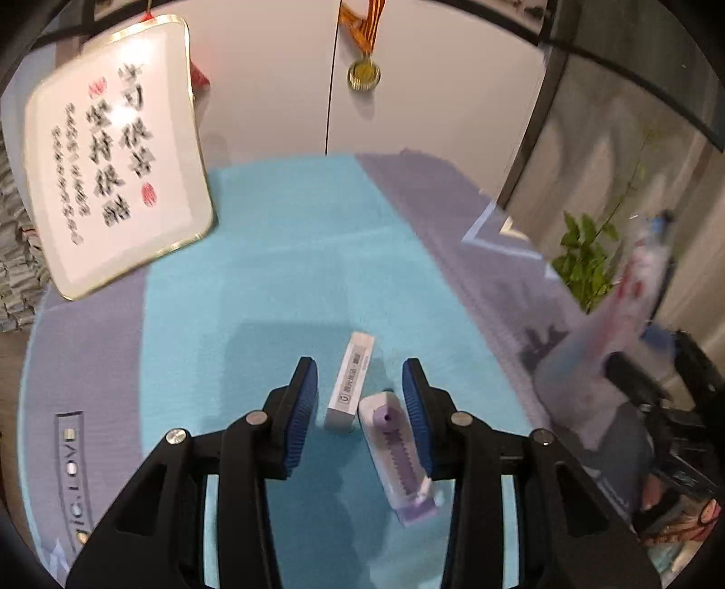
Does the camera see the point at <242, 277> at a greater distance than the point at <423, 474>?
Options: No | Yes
Yes
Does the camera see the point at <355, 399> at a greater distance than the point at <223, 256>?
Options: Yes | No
No
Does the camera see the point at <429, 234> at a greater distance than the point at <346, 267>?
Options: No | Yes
Yes
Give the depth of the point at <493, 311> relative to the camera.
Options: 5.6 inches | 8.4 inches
8.4 inches
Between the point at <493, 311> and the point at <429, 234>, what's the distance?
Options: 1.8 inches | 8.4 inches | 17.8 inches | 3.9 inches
3.9 inches
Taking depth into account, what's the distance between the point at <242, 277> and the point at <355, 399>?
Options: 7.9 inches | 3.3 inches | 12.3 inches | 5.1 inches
5.1 inches
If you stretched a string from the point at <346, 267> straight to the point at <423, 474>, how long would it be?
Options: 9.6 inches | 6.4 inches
6.4 inches
